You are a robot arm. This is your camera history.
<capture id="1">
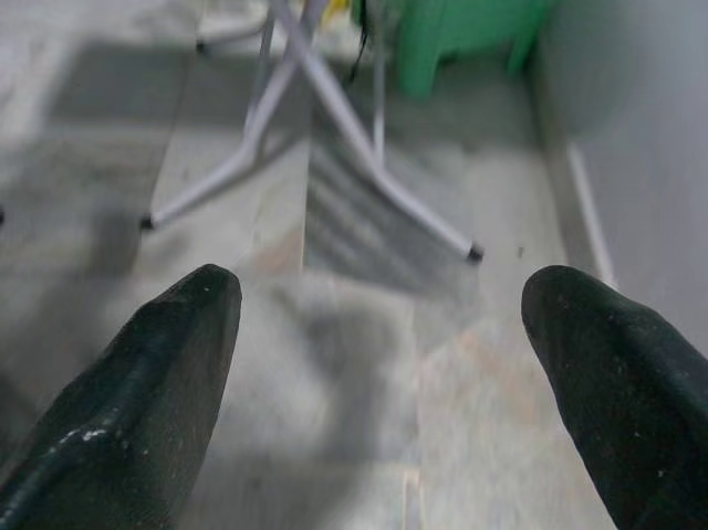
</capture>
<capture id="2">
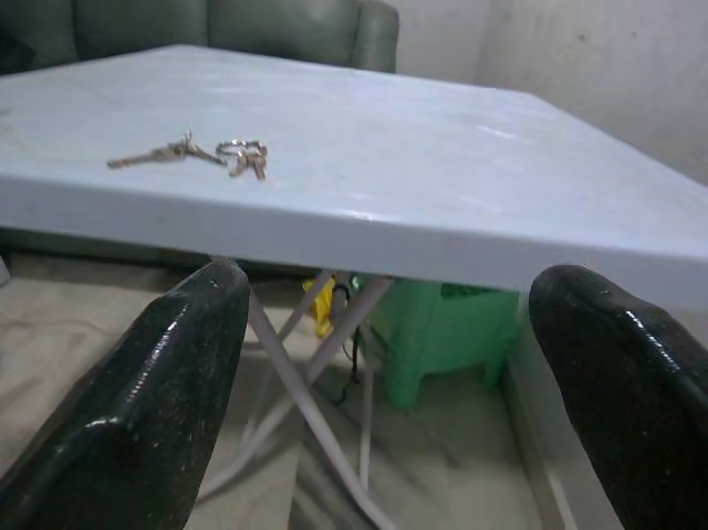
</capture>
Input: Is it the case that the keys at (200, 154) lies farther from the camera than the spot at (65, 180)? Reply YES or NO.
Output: YES.
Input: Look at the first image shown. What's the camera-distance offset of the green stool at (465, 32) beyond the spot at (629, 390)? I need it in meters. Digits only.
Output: 0.841
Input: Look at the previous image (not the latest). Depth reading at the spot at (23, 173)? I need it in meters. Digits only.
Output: 0.883
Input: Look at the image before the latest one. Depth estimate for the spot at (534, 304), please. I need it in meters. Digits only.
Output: 0.097
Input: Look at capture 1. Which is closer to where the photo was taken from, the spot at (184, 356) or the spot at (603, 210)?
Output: spot at (184, 356)
